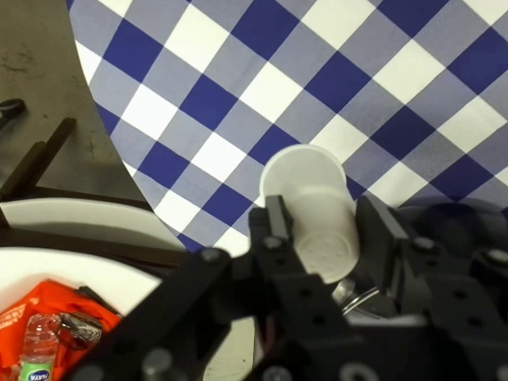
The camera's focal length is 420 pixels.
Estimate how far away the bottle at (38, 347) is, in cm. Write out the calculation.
True size ≈ 7.1 cm
Opposite edges: (23, 345), (56, 351)
Size in pixels = √((56 − 23)² + (351 − 345)²) = 34 px
Distance from the camera = focal length × true size ÷ size in pixels = 420 × 7.1 ÷ 34 = 87.7 cm
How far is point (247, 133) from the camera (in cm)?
41.2
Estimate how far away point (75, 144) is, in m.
1.42
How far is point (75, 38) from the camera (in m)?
0.37
